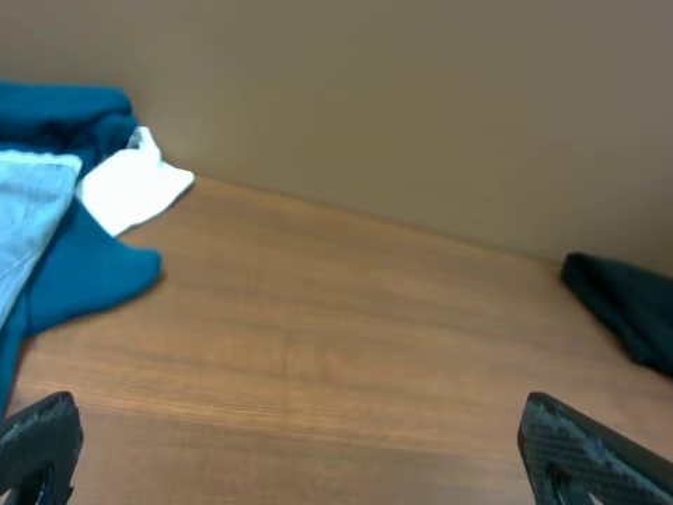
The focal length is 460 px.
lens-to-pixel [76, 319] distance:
13.0 inches.
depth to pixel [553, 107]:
24.2 inches.
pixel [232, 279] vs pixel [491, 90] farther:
Pixel [491, 90].
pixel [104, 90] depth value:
19.2 inches.
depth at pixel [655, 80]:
24.2 inches.
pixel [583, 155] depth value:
26.1 inches.
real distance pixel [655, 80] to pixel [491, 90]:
8.6 inches.
